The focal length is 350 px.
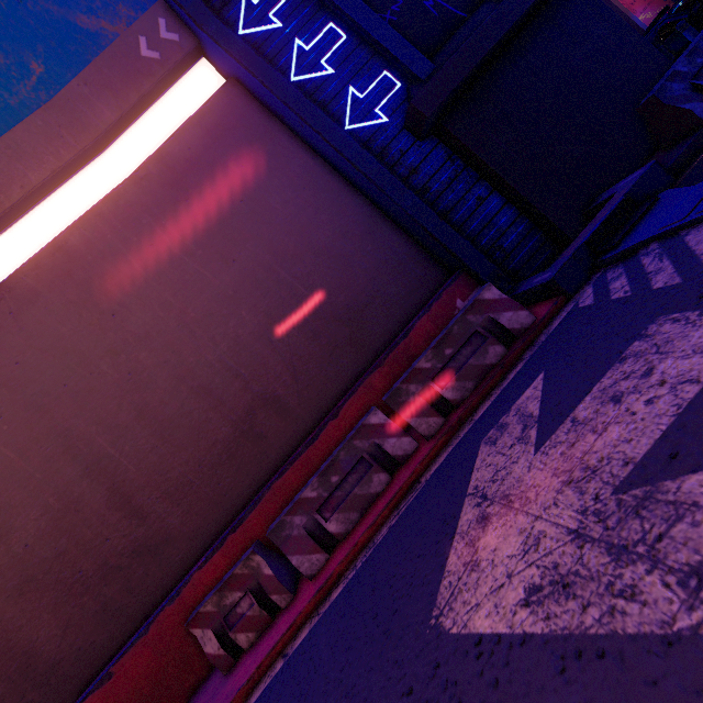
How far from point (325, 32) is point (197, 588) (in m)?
10.5

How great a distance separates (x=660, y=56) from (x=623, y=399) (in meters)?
8.03

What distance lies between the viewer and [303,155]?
7.47 meters

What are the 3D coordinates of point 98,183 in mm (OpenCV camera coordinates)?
(-5371, -3554, 7457)

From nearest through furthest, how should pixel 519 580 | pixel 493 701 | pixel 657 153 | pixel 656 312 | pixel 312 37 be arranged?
pixel 493 701 → pixel 519 580 → pixel 656 312 → pixel 657 153 → pixel 312 37

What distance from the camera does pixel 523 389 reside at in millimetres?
4312

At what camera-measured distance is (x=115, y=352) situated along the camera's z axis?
22.2 ft

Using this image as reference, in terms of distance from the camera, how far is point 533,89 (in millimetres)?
6625

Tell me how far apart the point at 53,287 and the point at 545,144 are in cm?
977

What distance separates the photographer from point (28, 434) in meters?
6.32

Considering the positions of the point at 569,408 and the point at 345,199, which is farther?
the point at 345,199

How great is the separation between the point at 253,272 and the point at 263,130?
3096 mm

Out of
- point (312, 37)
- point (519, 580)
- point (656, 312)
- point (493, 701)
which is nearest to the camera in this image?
point (493, 701)

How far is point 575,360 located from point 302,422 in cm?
481

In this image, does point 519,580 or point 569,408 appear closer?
point 519,580

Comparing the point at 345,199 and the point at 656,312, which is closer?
the point at 656,312

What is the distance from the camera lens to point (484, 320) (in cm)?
542

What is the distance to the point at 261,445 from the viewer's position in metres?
6.82

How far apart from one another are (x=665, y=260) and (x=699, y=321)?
4.87 feet

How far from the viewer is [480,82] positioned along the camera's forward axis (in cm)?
662

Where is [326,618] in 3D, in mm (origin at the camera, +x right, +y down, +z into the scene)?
(-288, 3118, 4098)

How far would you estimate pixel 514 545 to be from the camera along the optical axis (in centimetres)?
260

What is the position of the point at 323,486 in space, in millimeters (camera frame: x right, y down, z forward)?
(-423, 2032, 5309)
